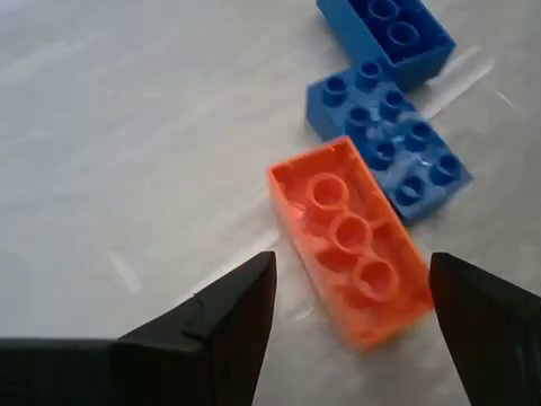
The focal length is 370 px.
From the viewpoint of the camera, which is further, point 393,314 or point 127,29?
point 127,29

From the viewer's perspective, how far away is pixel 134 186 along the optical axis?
0.152 metres

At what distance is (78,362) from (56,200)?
131 mm

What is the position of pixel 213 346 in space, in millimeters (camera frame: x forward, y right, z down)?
(63, -10, 25)

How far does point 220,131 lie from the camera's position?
16.1 cm

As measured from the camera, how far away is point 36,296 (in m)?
0.137

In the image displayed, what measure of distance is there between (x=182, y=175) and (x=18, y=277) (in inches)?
2.67

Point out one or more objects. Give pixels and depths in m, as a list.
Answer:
- blue studded plastic rectangle (390, 152): 0.129 m
- long orange studded plastic brick (351, 254): 0.110 m

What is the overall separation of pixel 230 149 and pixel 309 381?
0.095m

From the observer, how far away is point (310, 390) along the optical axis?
121mm

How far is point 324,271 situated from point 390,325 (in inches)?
1.00

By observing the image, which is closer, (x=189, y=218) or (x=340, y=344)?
(x=340, y=344)

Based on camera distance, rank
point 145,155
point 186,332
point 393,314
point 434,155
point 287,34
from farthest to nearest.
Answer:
1. point 287,34
2. point 145,155
3. point 434,155
4. point 393,314
5. point 186,332

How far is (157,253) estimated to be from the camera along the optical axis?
0.464 feet

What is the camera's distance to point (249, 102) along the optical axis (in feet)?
0.546

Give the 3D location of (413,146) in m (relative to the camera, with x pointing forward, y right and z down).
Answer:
(0.127, 0.051, -0.021)

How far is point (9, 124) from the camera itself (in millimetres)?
165

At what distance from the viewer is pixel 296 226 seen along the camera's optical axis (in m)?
0.116
